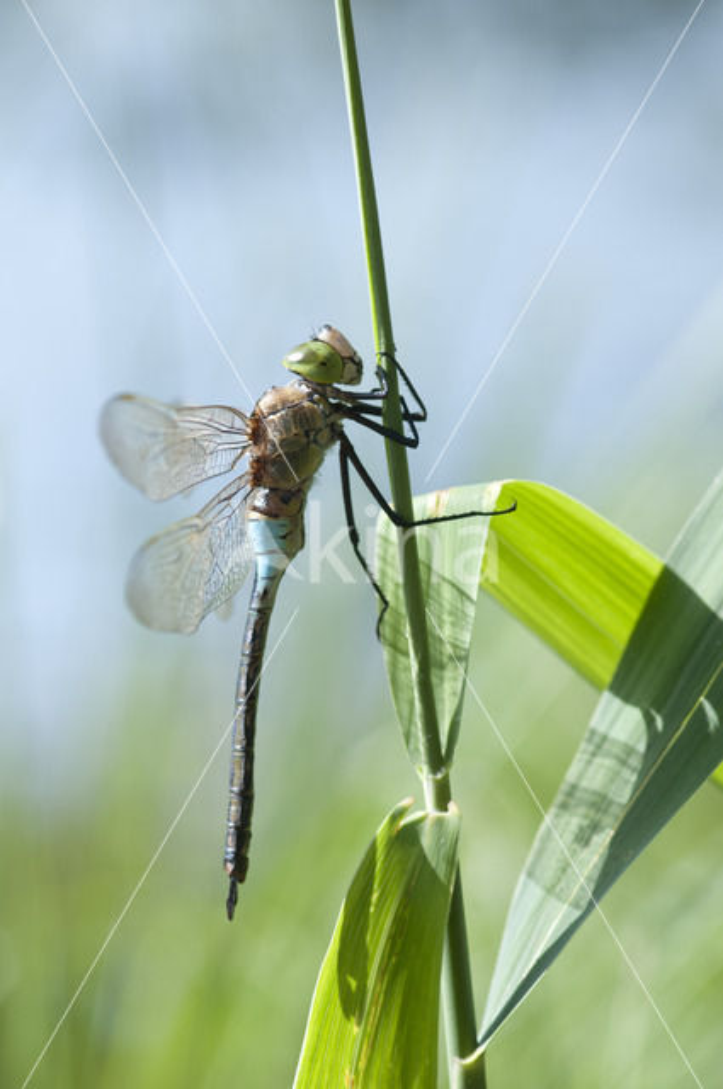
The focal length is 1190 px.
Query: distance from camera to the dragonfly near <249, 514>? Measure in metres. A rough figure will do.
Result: The camera is separated from the dragonfly near <249, 514> by 0.13 m.
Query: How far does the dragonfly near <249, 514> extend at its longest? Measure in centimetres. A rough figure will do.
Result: Taking its longest dimension, the dragonfly near <249, 514> measures about 6 cm.
